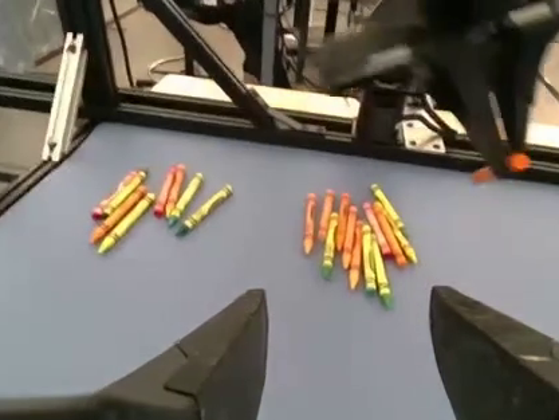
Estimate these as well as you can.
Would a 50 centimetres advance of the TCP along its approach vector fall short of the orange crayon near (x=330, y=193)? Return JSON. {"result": false}
